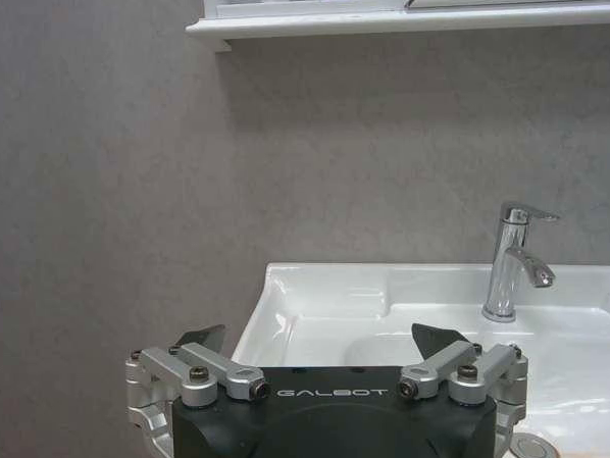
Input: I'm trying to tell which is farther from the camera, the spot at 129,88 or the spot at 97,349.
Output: the spot at 97,349
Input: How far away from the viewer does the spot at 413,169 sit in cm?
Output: 68.1 centimetres
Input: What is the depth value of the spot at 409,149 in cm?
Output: 67.3 centimetres
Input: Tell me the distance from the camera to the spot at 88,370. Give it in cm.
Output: 83.4 centimetres
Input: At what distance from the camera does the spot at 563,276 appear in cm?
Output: 67.9 centimetres
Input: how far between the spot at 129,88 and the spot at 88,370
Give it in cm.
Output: 58.5 centimetres
